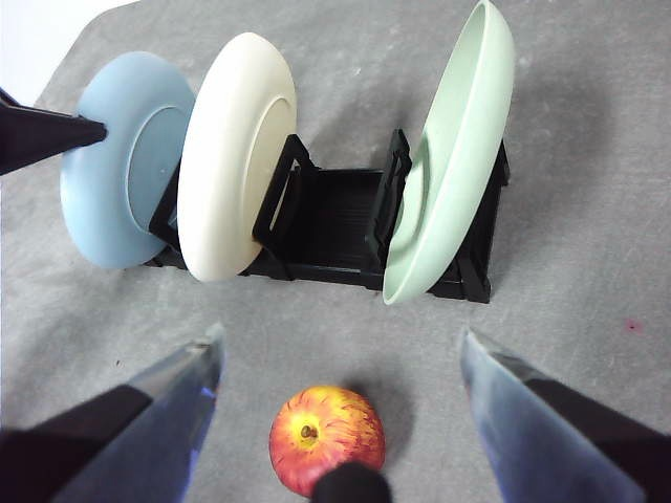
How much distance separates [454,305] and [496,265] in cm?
4.5

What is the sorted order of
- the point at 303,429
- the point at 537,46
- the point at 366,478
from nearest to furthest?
the point at 366,478 → the point at 303,429 → the point at 537,46

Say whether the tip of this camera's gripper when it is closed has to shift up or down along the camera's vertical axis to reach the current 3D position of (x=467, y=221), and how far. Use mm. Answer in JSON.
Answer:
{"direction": "up", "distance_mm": 41}

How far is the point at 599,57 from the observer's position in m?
0.415

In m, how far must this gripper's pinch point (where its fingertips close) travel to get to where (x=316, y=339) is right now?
0.269

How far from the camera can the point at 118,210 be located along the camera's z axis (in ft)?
1.262

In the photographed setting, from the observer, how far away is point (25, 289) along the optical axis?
1.934ft

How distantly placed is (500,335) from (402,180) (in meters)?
0.148

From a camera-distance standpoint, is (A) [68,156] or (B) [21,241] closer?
(A) [68,156]

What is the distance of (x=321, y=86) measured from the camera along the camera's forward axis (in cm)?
54.9

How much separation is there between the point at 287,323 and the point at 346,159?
0.584 feet

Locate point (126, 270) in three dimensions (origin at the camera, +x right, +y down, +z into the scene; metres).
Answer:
(-0.243, 0.023, 0.531)

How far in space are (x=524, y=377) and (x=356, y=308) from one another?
29.7 cm

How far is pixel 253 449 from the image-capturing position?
1.224 feet

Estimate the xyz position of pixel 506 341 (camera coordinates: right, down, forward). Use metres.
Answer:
(0.116, 0.065, 0.336)

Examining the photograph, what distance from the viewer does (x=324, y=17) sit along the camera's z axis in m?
0.609

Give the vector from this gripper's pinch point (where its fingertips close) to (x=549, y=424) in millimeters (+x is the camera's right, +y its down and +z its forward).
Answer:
(39, 7, -45)

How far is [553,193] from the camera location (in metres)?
0.374

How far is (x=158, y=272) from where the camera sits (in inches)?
20.04

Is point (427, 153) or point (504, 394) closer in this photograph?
point (504, 394)

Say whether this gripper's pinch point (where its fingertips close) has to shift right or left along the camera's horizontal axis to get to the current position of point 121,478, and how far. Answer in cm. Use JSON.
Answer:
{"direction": "left", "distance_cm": 3.8}

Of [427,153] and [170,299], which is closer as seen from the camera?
[427,153]

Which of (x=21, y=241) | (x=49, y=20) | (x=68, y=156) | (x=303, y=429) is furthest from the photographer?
(x=49, y=20)

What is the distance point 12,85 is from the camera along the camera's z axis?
823 millimetres

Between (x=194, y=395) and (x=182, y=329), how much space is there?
1.219ft

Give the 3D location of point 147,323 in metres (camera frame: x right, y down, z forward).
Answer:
(-0.199, 0.074, 0.480)

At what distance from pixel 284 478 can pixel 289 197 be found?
24.8 centimetres
